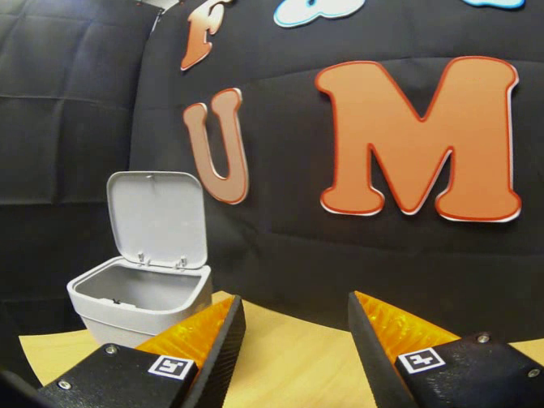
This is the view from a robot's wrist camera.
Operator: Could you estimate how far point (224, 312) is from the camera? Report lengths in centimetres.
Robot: 13.3 centimetres.
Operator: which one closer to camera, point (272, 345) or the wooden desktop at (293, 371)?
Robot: The wooden desktop at (293, 371).
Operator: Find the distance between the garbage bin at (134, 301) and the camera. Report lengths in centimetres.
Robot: 43.4 centimetres.
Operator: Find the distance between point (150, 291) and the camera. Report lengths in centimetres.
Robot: 44.7 centimetres.
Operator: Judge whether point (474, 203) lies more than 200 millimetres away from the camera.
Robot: Yes.
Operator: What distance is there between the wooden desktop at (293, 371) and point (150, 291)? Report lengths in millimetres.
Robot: 326 millimetres.
